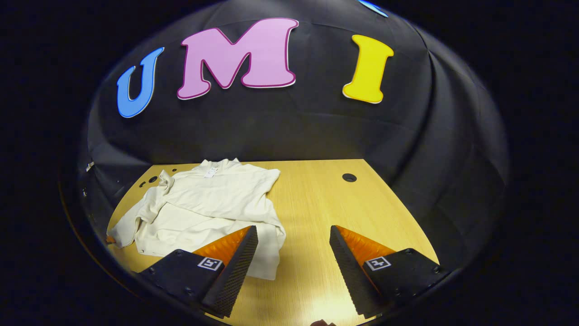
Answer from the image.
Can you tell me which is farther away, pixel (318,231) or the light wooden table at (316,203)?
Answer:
The light wooden table at (316,203)
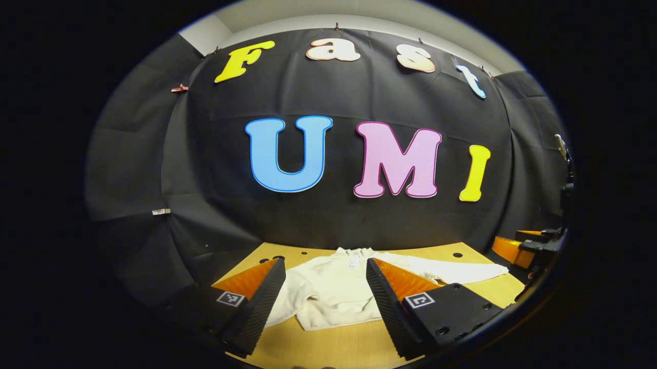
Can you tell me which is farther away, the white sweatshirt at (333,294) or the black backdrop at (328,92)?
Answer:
The black backdrop
